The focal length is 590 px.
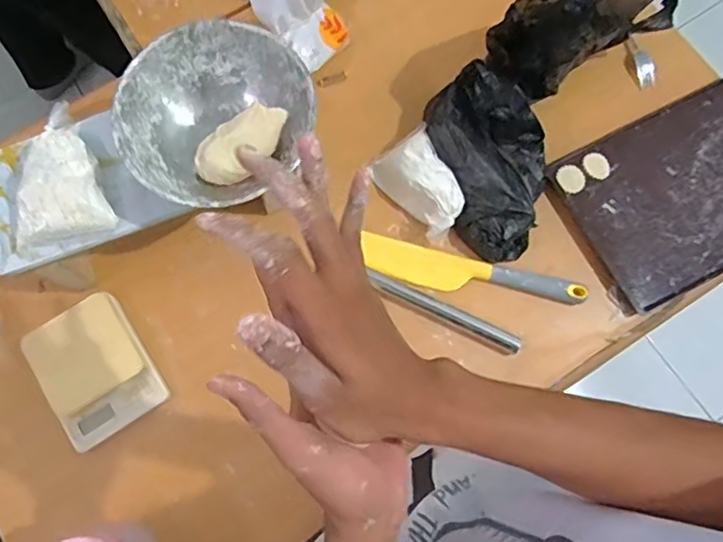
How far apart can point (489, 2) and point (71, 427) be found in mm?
925

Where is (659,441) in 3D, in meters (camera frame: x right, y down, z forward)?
(0.183, 0.105, 0.381)

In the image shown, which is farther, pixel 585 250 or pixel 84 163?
pixel 585 250

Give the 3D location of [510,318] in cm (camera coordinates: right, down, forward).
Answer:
(19.9, 6.3, 81.3)

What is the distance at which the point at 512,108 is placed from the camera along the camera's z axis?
0.793 metres

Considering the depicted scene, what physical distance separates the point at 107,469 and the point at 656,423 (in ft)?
2.091

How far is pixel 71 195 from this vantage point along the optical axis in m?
0.655

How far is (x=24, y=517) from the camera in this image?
2.334 ft

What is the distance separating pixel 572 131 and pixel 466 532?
77.3 cm

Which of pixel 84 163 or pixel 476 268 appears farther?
pixel 476 268

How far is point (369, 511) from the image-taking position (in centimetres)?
33.7

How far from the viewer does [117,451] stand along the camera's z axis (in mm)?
747

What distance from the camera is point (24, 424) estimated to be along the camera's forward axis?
747mm

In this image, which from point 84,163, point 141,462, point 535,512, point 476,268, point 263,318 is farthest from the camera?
point 476,268

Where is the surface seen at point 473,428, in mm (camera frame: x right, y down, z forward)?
(65, 93, 358)

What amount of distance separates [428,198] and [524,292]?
0.184 metres

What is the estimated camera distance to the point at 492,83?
776 mm

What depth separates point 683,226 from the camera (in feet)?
2.829

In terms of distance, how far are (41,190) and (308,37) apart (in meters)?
0.436

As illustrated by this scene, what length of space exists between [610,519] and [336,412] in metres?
0.199

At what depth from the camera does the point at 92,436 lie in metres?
0.745

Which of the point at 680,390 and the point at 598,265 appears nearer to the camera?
the point at 598,265

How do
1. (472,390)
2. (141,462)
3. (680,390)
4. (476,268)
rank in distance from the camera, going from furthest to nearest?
(680,390) > (476,268) > (141,462) > (472,390)
